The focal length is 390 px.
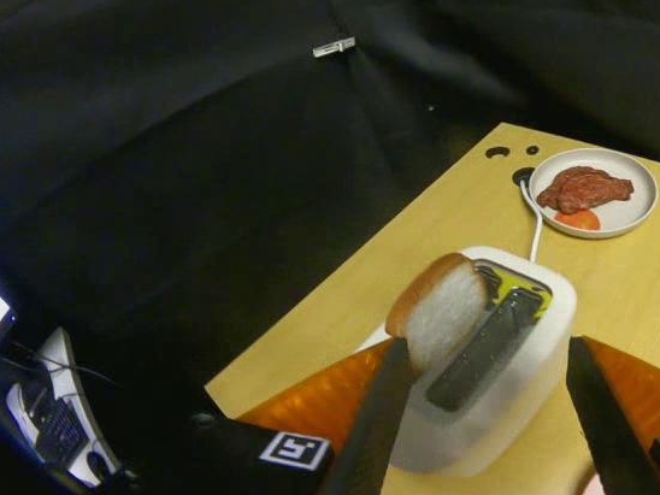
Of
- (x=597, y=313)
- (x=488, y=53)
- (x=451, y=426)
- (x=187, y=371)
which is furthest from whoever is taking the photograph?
(x=187, y=371)

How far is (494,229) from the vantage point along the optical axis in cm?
54.1

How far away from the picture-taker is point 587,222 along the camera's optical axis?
46.7 centimetres

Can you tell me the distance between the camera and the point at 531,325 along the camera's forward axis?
25.1 cm

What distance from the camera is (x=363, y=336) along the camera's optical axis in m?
0.513

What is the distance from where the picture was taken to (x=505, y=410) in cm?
23.9

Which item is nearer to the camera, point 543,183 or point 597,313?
point 597,313

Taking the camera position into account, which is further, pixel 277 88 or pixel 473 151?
pixel 277 88

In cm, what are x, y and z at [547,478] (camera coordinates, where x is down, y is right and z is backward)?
(27.4, 17.2, -28.4)

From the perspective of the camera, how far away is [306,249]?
981mm

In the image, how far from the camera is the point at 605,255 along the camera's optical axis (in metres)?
0.425

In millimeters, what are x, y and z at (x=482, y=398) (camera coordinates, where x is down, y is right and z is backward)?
(117, 89, -230)

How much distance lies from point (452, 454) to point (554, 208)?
1.454ft

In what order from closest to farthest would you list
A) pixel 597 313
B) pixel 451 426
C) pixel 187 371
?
pixel 451 426, pixel 597 313, pixel 187 371

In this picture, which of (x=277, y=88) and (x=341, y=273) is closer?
(x=341, y=273)

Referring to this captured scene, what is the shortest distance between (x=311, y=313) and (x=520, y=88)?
0.614m

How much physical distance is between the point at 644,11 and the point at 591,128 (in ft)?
0.955

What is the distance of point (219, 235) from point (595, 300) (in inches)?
28.57

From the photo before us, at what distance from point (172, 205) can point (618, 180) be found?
821 mm

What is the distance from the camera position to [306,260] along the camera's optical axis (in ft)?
3.246

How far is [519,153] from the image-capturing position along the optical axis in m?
0.642

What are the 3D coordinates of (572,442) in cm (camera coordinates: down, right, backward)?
(23.8, 20.9, -29.7)

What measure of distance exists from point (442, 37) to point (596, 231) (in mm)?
573
